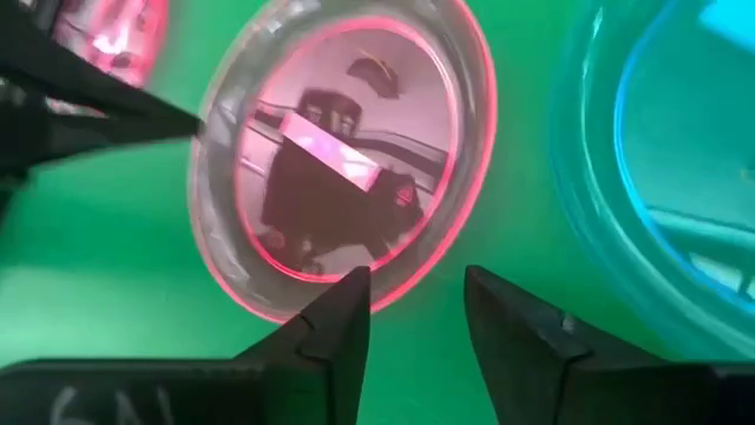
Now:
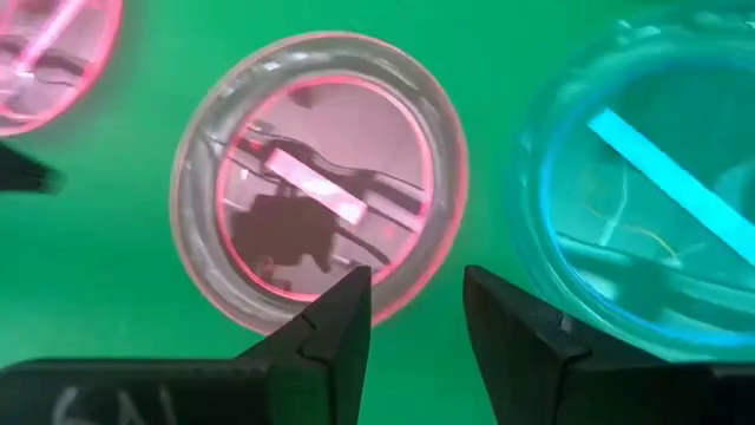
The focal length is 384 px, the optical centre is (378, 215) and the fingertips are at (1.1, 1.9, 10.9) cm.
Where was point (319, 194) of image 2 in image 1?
[334, 161]
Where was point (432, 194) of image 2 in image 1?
[457, 152]
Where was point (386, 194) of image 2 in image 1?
[402, 157]
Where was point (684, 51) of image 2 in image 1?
out of view
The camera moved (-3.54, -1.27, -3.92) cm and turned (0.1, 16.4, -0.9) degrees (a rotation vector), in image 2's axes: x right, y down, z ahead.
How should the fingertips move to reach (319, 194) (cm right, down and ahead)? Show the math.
Same point in image 1: (334, 161)
Lens distortion: small
With the camera's turn undone = (334, 161) rotated by (-0.1, -16.4, 0.9) degrees = (216, 156)
Disparity in x = 216 − 319 = -103 px
Pixels from centre = 216 − 378 = -162 px
Depth = (focal length × move right − pixels from centre × move ahead) / disparity = (384 × (-3.54) − (-162) × (-3.92)) / (-103) = (-1359.36 − 635.04) / (-103) = -1994.4 / (-103) = 19.4 cm
Right of the camera = (x − centre x) × depth / focal length = (319 − 378) × 19.4 / 384 = -3.0 cm
Down from the camera = (y − centre y) × depth / focal length = (194 − 215) × 19.4 / 384 = -1.1 cm
From the fingertips = (right, down, depth) − fingertips = (-3.0, -1.1, 19.4) − (1.1, 1.9, 10.9) = (-4.1, -3.0, 8.5) cm
If I closed now, would that point be between the fingertips? no
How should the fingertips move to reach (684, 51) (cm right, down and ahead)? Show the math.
Same point in image 1: out of view, so can't triangulate
Estimated depth ≈ 16.9 cm
Right of the camera ≈ 13.7 cm
Down from the camera ≈ -7.3 cm
From the fingertips = (right, down, depth) − fingertips = (13.7, -7.3, 16.9) − (1.1, 1.9, 10.9) = (12.6, -9.2, 6.0) cm
If I closed now, would that point be between the fingertips? no
